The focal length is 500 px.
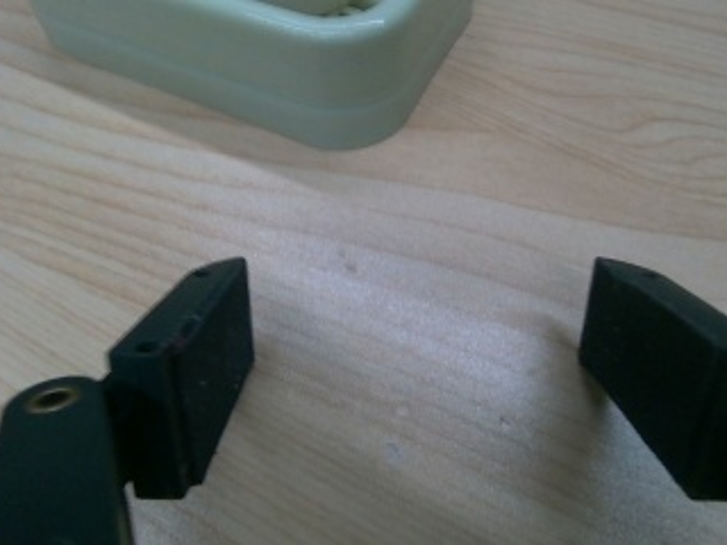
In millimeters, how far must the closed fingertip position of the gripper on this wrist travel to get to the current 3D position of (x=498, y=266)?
21

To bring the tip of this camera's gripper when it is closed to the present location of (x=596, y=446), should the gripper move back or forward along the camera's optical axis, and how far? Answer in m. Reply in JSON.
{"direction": "back", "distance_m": 0.017}

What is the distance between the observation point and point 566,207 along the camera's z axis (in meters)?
0.122

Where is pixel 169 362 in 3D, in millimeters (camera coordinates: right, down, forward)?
(-25, 12, 64)

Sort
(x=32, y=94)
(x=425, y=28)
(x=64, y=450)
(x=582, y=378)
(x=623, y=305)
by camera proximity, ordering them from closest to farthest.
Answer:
1. (x=64, y=450)
2. (x=623, y=305)
3. (x=582, y=378)
4. (x=425, y=28)
5. (x=32, y=94)

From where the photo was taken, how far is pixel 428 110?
0.453ft

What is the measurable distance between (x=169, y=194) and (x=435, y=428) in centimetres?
8.6

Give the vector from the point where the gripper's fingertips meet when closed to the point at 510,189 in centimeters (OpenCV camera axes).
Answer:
(2.5, -2.8, 1.2)

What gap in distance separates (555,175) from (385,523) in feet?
0.301

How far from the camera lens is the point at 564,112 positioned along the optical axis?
0.137 meters

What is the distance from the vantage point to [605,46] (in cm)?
15.0

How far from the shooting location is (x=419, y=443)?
0.096 meters

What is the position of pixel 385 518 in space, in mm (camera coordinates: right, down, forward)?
(4, 45, 90)

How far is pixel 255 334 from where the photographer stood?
0.353 ft

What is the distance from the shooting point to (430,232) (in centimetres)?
11.9

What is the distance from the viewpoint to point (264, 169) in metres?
0.129

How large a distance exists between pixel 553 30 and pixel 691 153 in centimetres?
5.8

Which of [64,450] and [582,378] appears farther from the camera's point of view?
[582,378]

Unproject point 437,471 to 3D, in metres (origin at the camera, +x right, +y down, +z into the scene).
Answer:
(0.014, 0.038, 0.094)

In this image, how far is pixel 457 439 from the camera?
96mm

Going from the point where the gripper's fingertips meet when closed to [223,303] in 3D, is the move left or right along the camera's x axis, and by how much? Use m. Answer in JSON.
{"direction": "left", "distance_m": 0.034}

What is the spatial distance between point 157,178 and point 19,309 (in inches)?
1.73

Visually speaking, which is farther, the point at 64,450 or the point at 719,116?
the point at 719,116

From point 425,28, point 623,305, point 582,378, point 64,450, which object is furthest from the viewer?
point 425,28

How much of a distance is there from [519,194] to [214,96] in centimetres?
8.5

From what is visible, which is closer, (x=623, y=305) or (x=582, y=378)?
(x=623, y=305)

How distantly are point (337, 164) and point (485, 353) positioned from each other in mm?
61
